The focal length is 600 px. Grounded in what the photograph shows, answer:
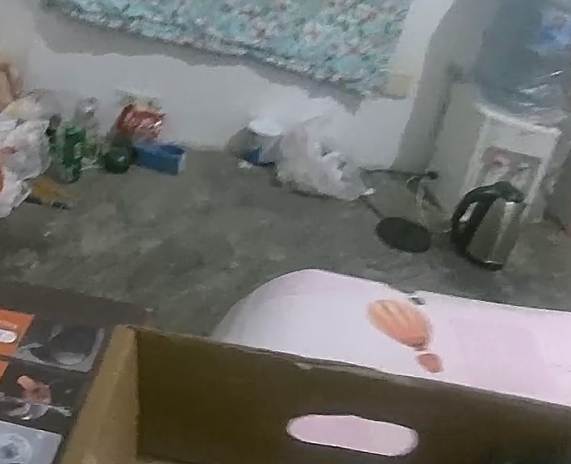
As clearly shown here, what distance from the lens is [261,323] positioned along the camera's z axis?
51.0cm

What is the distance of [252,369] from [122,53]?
1514 millimetres

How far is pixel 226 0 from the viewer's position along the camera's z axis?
160.9cm

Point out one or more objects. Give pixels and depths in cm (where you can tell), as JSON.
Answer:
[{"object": "kettle", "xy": [484, 220], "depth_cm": 152.2}, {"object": "pink mat", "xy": [516, 348], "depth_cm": 55.4}, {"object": "water dispenser", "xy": [516, 145]}, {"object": "box", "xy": [217, 403], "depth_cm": 33.8}]

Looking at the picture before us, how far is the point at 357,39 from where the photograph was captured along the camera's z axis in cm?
167.2

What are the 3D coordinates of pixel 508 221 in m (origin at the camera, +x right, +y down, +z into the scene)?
(0.588, -0.043, 1.513)

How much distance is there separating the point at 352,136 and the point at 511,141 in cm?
48.7

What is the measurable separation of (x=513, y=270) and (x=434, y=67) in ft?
2.094

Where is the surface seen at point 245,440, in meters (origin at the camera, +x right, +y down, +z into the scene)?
(-0.023, 0.126, 0.351)

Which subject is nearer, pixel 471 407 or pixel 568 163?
pixel 471 407

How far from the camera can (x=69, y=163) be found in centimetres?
153.1

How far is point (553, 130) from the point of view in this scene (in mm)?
1585

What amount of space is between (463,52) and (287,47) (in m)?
0.527

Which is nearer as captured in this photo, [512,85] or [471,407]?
[471,407]

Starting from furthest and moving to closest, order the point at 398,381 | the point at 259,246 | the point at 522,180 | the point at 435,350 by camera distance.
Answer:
the point at 522,180 > the point at 259,246 > the point at 435,350 > the point at 398,381

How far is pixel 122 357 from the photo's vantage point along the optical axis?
11.47 inches

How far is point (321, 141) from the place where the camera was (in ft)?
5.825

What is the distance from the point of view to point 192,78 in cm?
170.3
